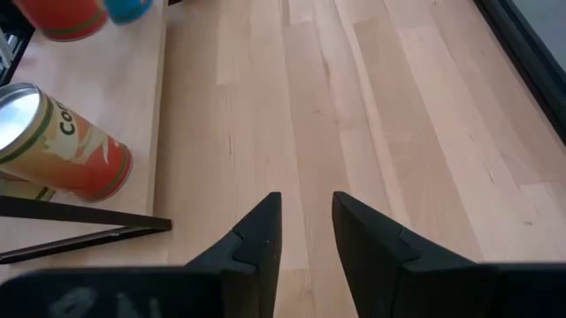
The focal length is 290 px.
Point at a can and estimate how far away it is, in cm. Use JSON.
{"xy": [59, 153], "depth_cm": 21.6}
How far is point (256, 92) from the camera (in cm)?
35.4
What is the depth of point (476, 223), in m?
0.24
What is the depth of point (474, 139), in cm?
27.3
